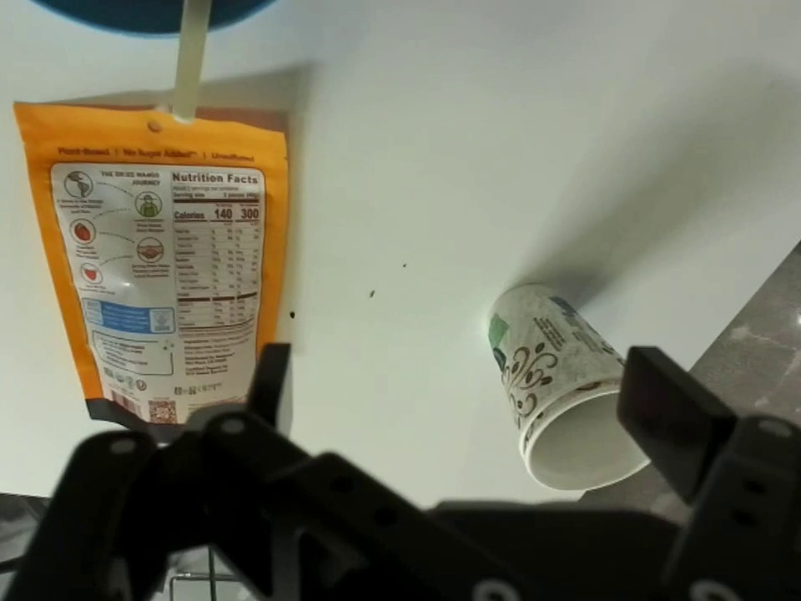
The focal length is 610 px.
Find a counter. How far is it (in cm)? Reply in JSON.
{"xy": [384, 192], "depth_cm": 37.8}
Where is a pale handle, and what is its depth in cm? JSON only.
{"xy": [190, 70], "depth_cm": 24.5}
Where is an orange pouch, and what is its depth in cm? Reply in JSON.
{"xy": [167, 275], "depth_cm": 35.7}
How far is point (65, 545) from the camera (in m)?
0.085
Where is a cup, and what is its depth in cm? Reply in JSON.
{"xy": [543, 360], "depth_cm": 36.4}
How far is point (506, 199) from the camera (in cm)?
39.0
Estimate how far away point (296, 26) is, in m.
0.317
